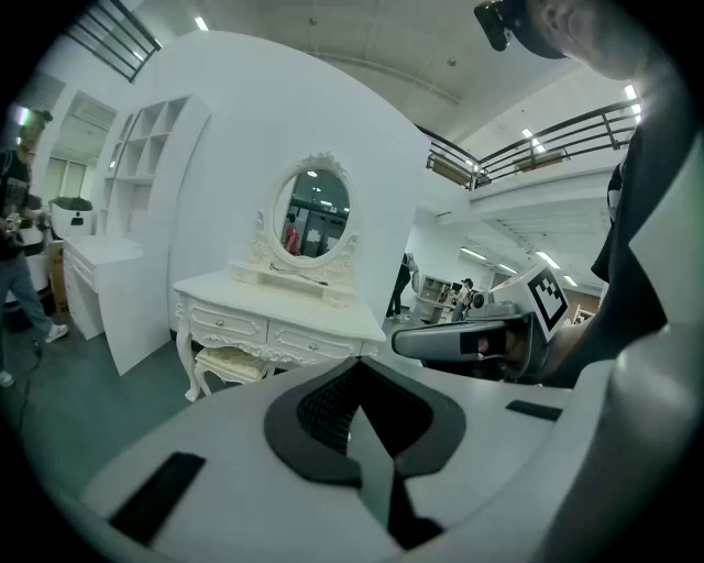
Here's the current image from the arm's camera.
Can you tell if the spot at pixel column 249, row 331 is more than 0.3 m away from the camera? Yes or no? Answer: Yes
how far between the spot at pixel column 475, row 164 and the spot at pixel column 249, row 331 Answer: Around 4.23 m.
distance from the spot at pixel column 248, row 346 to the spot at pixel column 462, row 220? Answer: About 3.79 m, straight-line.
how much deeper in the frame is the spot at pixel column 461, row 140 than the spot at pixel column 248, row 346 Answer: 1.61 m farther.
How far apart are the spot at pixel column 461, row 140 and the spot at pixel column 307, row 201 in real space, point to point? Answer: 3.36 m or so.
Hey, which is nearer the camera, the spot at pixel column 486, row 257 or the spot at pixel column 307, row 201? Answer: The spot at pixel column 307, row 201, I think.
